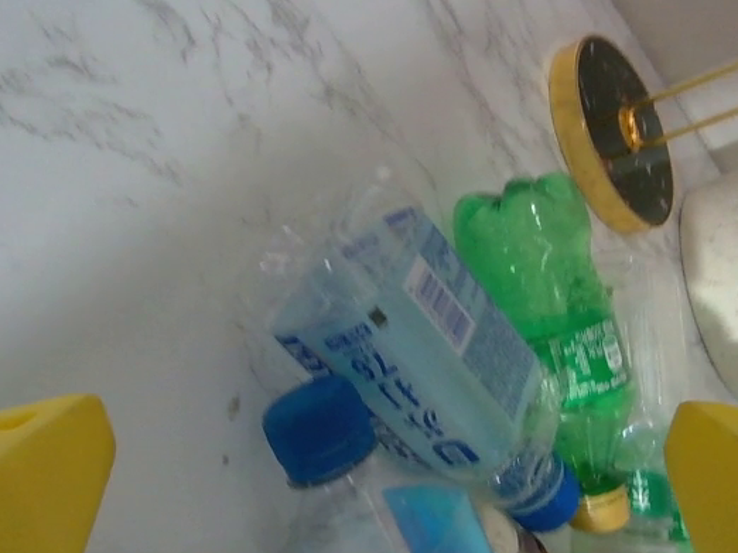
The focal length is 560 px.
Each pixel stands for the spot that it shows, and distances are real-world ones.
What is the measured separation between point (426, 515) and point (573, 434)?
81 millimetres

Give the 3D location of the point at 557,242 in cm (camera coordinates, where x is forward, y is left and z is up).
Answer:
(23.9, -8.2, 1.5)

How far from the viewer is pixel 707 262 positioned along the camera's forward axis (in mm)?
460

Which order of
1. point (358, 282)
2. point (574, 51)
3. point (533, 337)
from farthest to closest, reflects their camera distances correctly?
point (574, 51)
point (533, 337)
point (358, 282)

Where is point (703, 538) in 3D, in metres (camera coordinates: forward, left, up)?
(0.087, -0.053, -0.041)

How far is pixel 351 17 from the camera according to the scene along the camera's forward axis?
26.0 centimetres

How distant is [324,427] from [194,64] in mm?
136

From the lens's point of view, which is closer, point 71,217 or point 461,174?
point 71,217

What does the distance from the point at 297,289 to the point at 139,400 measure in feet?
0.18

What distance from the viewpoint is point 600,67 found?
396mm

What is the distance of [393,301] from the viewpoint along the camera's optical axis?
16.1 cm

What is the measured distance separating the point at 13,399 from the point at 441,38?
0.876ft

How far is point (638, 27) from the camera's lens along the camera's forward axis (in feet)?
1.73

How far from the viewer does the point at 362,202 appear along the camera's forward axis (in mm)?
165

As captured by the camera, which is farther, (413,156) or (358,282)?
(413,156)

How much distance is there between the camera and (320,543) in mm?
194

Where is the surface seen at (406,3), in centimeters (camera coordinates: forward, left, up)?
(29.1, -2.0, 14.7)

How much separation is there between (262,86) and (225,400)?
0.12 meters

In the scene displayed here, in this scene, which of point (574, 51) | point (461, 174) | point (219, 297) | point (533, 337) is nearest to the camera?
point (219, 297)

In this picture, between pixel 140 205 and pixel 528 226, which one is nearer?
pixel 140 205

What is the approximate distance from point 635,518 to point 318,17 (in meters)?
0.27

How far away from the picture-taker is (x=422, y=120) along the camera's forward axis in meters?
0.28

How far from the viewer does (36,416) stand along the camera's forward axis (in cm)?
8.4
